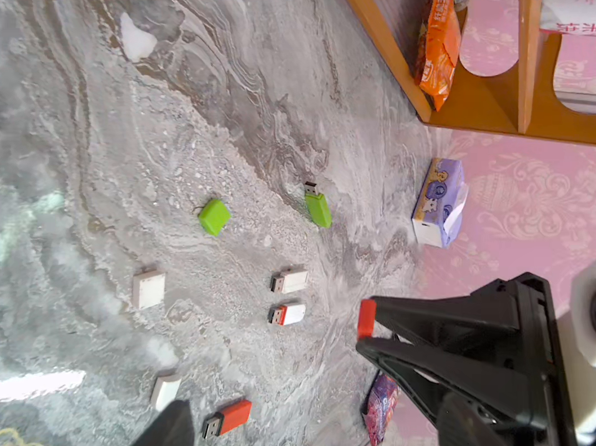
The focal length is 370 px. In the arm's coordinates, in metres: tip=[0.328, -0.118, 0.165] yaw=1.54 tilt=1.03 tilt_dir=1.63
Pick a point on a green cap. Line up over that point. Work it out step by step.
Green cap: pixel (214, 217)
Spot straight below the gripper: (30, 253)
Gap right in the image ~ 0.101 m
Gap up in the image ~ -0.020 m (measured parallel to the ground, though from here the point appears above the landing spot)
Image right, in the arm's axes = (cos(yaw), sin(yaw)) = (cos(1.54), sin(1.54)) = (0.031, 1.000)
Image up, in the arm's axes = (-sin(yaw), cos(yaw)) = (-1.000, 0.031)
Move = gap right * image right + gap up * image up = 0.101 * (0.031, 1.000) + (-0.020) * (-1.000, 0.031) = (0.023, 0.100) m
Goal = tip + move = (0.328, -0.118) + (0.023, 0.100) = (0.351, -0.018) m
Length of the move = sqrt(0.023**2 + 0.100**2) = 0.103 m
Already lined up (within 0.02 m)? 0.103 >= 0.02, so no
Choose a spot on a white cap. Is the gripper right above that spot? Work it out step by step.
White cap: pixel (148, 288)
Spot straight below the gripper: (30, 253)
Gap right in the image ~ 0.046 m
Gap up in the image ~ -0.043 m
Image right, in the arm's axes = (cos(yaw), sin(yaw)) = (cos(1.54), sin(1.54)) = (0.031, 1.000)
Image up, in the arm's axes = (-sin(yaw), cos(yaw)) = (-1.000, 0.031)
Move = gap right * image right + gap up * image up = 0.046 * (0.031, 1.000) + (-0.043) * (-1.000, 0.031) = (0.044, 0.045) m
Goal = tip + move = (0.328, -0.118) + (0.044, 0.045) = (0.372, -0.073) m
Length of the move = sqrt(0.044**2 + 0.045**2) = 0.063 m
Lined up (within 0.02 m)? 0.063 >= 0.02, so no
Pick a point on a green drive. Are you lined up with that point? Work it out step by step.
Green drive: pixel (318, 208)
Spot straight below the gripper: (30, 253)
Gap right in the image ~ 0.222 m
Gap up in the image ~ -0.057 m (measured parallel to the ground, though from here the point appears above the landing spot)
Image right, in the arm's axes = (cos(yaw), sin(yaw)) = (cos(1.54), sin(1.54)) = (0.031, 1.000)
Image up, in the arm's axes = (-sin(yaw), cos(yaw)) = (-1.000, 0.031)
Move = gap right * image right + gap up * image up = 0.222 * (0.031, 1.000) + (-0.057) * (-1.000, 0.031) = (0.064, 0.220) m
Goal = tip + move = (0.328, -0.118) + (0.064, 0.220) = (0.392, 0.102) m
Length of the move = sqrt(0.064**2 + 0.220**2) = 0.229 m
Lined up (within 0.02 m)? 0.229 >= 0.02, so no
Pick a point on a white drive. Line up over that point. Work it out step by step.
White drive: pixel (289, 281)
Spot straight below the gripper: (30, 253)
Gap right in the image ~ 0.181 m
Gap up in the image ~ -0.113 m
Image right, in the arm's axes = (cos(yaw), sin(yaw)) = (cos(1.54), sin(1.54)) = (0.031, 1.000)
Image up, in the arm's axes = (-sin(yaw), cos(yaw)) = (-1.000, 0.031)
Move = gap right * image right + gap up * image up = 0.181 * (0.031, 1.000) + (-0.113) * (-1.000, 0.031) = (0.119, 0.177) m
Goal = tip + move = (0.328, -0.118) + (0.119, 0.177) = (0.447, 0.059) m
Length of the move = sqrt(0.119**2 + 0.177**2) = 0.213 m
Already lined up (within 0.02 m)? 0.213 >= 0.02, so no
